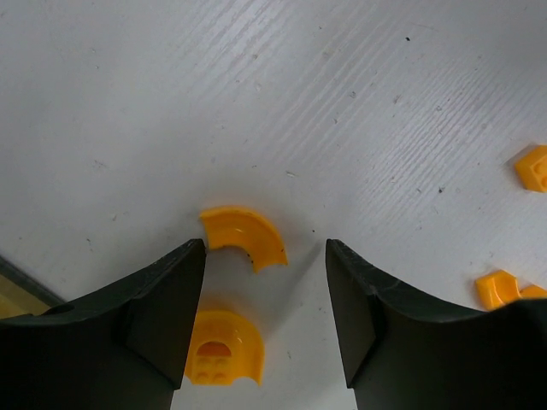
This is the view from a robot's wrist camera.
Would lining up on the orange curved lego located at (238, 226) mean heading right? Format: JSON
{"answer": false}
